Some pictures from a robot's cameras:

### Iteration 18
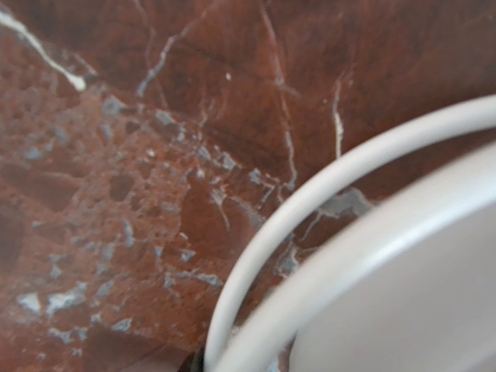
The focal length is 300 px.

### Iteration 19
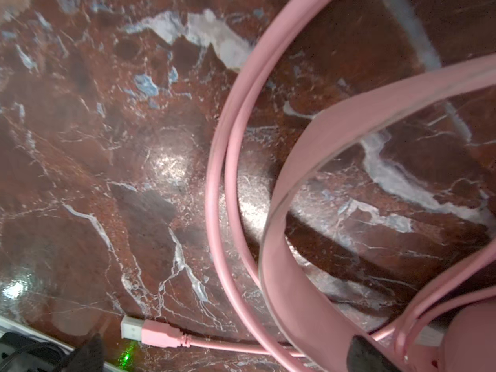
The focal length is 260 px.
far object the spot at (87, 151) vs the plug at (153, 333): the plug at (153, 333)
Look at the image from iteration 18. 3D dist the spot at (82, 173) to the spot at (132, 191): 1.2 centimeters
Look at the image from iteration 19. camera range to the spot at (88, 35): 10.8 centimeters
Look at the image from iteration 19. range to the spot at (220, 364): 19.3 centimeters
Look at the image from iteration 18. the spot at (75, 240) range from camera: 7.9 centimeters
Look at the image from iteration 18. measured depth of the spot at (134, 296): 8.5 centimeters
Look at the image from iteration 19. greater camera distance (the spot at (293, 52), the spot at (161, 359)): the spot at (161, 359)
